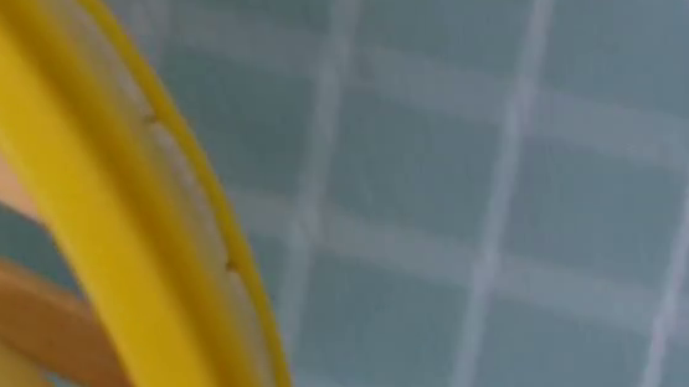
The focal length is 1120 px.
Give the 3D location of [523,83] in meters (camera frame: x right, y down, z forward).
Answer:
(0.043, -0.026, 0.283)

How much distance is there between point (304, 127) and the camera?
279 millimetres

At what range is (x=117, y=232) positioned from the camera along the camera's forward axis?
0.234 ft

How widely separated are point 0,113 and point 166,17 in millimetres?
209

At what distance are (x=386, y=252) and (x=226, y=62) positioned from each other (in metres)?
0.061

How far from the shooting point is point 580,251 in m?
0.288

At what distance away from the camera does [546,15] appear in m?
0.282

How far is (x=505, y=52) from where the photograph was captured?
11.11 inches

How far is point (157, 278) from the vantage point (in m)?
0.072

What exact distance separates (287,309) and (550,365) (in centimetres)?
6.9

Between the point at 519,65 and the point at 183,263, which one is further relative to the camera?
the point at 519,65

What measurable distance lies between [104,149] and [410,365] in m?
0.223

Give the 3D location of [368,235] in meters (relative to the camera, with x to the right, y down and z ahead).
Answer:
(0.006, 0.010, 0.283)

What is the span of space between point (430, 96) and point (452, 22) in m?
0.018

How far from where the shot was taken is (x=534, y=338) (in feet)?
0.947

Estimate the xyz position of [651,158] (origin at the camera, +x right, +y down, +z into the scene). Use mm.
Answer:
(75, -8, 288)

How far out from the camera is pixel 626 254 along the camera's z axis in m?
0.289

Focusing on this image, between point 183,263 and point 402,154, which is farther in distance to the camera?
point 402,154

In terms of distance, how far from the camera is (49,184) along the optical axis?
0.071 m

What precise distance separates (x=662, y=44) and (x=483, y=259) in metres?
0.066

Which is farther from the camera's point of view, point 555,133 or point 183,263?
point 555,133
